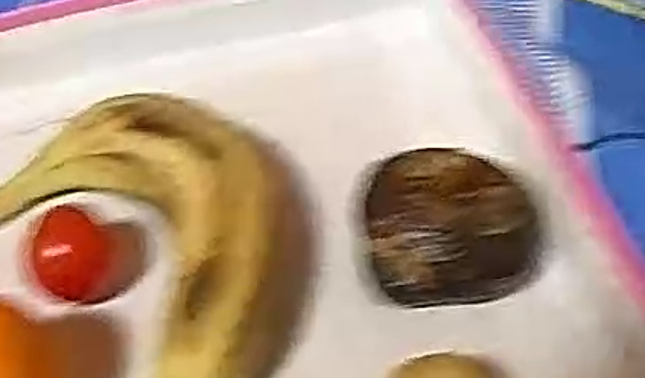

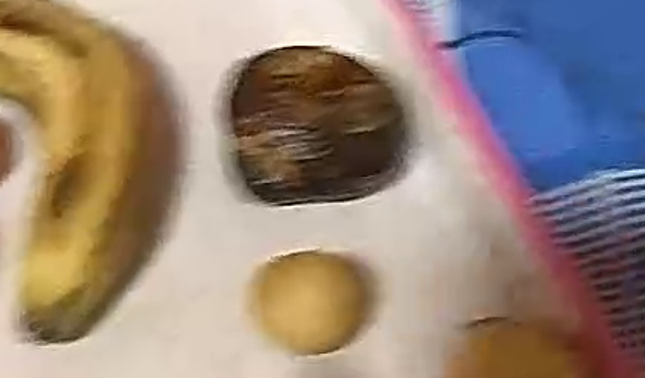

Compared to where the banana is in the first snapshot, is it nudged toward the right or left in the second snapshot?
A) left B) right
A) left
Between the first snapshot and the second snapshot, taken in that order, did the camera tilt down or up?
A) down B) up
A) down
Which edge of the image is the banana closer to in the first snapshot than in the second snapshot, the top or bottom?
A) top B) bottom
B) bottom
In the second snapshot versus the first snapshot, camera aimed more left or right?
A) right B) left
A) right
